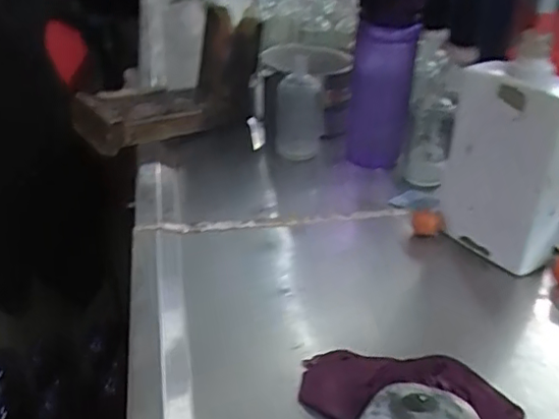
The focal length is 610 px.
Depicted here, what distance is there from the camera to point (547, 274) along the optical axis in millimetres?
590

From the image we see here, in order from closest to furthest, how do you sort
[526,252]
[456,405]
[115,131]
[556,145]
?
[456,405], [556,145], [526,252], [115,131]

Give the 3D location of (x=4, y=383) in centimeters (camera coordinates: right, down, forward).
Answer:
(-46.6, 29.6, 103.4)

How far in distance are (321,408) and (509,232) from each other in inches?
9.88

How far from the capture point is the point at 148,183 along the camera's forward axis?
781 millimetres

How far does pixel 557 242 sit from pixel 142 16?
131.8 cm

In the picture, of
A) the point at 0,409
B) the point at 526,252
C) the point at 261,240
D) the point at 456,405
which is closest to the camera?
the point at 456,405

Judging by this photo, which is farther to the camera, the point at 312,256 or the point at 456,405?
the point at 312,256

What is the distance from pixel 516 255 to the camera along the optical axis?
0.56 metres

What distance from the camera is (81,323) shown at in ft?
4.71

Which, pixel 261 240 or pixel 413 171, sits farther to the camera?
pixel 413 171

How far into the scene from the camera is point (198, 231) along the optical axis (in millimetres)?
631

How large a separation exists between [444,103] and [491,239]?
182 mm

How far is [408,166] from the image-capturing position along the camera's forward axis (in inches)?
30.69

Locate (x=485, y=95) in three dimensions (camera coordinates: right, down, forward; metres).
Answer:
(0.183, -0.102, 0.544)

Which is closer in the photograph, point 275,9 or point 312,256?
point 312,256

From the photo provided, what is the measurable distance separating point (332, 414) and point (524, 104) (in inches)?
11.88

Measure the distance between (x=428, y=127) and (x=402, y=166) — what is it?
6.0 centimetres

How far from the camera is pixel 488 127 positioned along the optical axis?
55.5cm

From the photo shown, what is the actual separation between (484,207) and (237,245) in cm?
24.4

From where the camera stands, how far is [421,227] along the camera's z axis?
0.62 metres

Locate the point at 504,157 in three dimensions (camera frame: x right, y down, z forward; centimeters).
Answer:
(20.2, -4.7, 54.6)

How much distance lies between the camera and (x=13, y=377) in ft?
3.44
